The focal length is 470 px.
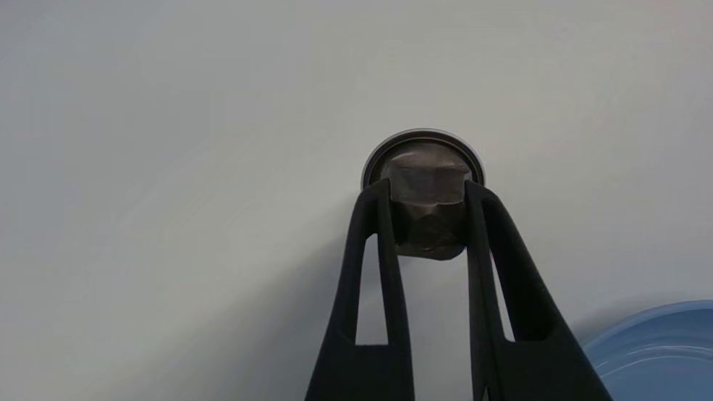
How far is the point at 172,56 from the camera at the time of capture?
0.187 meters

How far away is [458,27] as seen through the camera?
7.97 inches

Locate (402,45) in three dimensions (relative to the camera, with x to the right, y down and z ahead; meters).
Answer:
(0.020, -0.065, 0.198)

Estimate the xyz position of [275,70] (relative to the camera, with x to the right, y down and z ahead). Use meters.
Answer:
(-0.031, -0.051, 0.190)

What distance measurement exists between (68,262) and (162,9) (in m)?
0.102

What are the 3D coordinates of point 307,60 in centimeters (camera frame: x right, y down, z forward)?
(-1.9, -5.6, 19.2)

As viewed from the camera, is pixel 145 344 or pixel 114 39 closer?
pixel 145 344

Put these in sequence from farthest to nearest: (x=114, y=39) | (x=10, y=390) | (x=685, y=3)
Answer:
(x=685, y=3)
(x=114, y=39)
(x=10, y=390)

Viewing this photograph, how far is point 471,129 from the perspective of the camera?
192mm

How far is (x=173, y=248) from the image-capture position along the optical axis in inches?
6.74

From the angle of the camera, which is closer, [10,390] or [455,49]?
[10,390]

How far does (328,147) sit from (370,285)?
0.056 m

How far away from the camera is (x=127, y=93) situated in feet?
0.598

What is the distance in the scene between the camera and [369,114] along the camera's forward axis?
18.9cm

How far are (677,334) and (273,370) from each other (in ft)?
0.496

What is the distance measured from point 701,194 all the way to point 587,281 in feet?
0.234

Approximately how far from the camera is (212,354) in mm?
164

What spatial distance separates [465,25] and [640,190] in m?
0.104

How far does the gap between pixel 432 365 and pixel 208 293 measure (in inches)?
3.36

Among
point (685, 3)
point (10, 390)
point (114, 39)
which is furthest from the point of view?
point (685, 3)

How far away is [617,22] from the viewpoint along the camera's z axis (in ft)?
0.691

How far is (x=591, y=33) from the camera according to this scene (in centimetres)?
20.8
